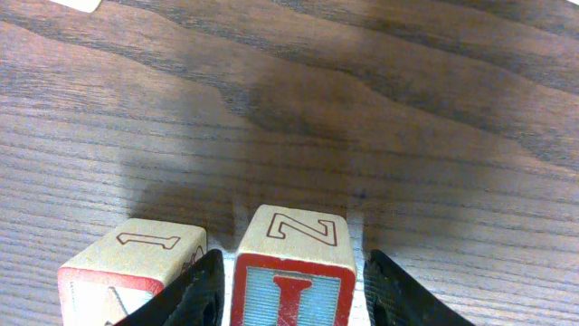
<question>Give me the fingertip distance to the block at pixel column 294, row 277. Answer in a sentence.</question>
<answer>The gap between the jaw tips and the block at pixel column 294, row 277 is about 2.5 cm.</answer>
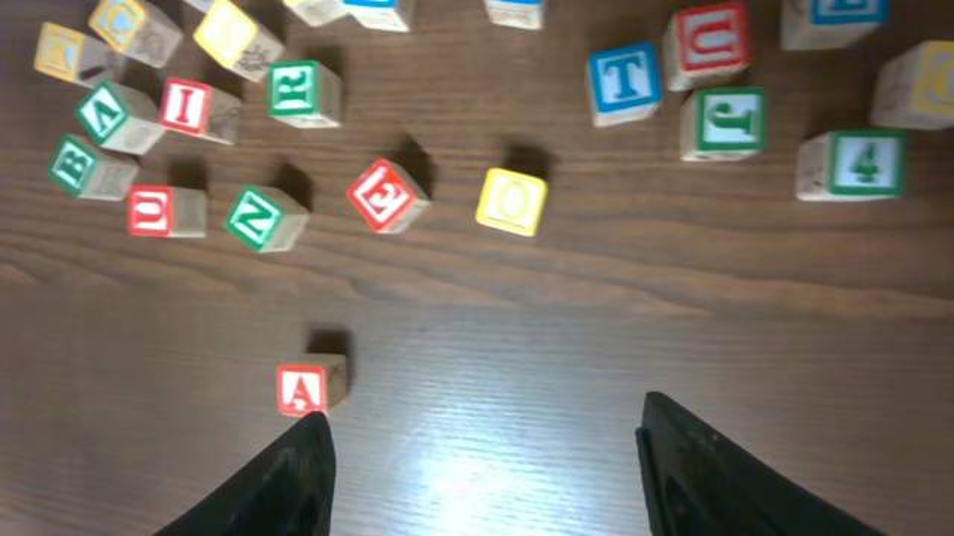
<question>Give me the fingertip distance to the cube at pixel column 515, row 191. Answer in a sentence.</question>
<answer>The gap between the jaw tips and the cube at pixel column 515, row 191 is about 17.2 cm.</answer>
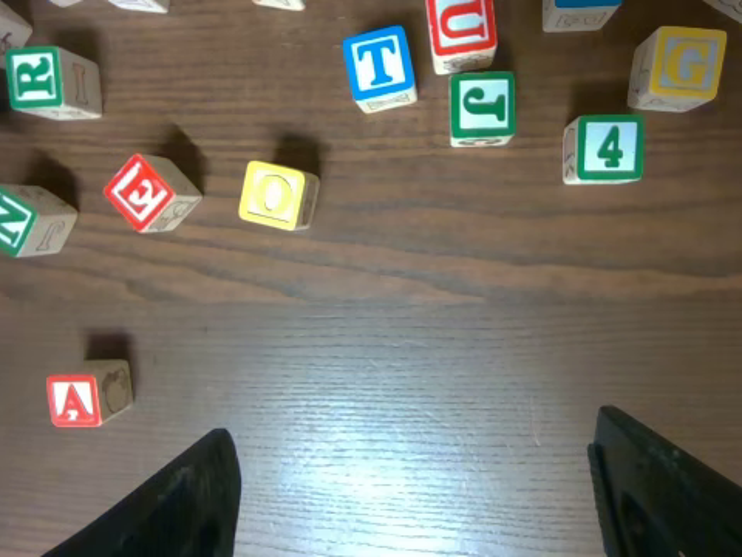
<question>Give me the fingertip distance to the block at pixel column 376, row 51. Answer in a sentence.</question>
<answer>The gap between the jaw tips and the block at pixel column 376, row 51 is about 20.0 cm.</answer>
